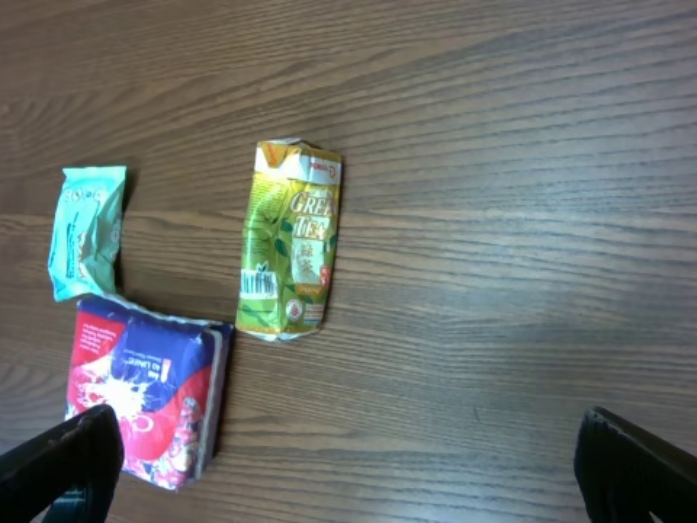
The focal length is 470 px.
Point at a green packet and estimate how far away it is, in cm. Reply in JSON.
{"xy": [289, 224], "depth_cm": 32.4}
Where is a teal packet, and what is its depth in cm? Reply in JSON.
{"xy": [86, 223], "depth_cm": 42.0}
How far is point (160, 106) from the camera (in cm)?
43.2
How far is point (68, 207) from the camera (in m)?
0.437
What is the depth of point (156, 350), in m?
0.350
